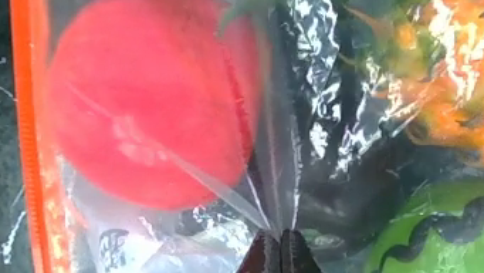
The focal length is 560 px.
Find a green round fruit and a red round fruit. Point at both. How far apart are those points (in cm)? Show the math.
Green round fruit: pixel (474, 260), depth ≈ 22.1 cm
Red round fruit: pixel (154, 94), depth ≈ 19.9 cm
Offset in the image plane ≈ 13.8 cm
Depth offset = 22.1 - 19.9 = 2.2 cm
Straight-line distance = √(offset in the image plane² + depth offset²) = √(13.8² + 2.2²) = 14.0 cm
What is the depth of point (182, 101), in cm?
20.0
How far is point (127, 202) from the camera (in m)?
0.20
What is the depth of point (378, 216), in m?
0.22
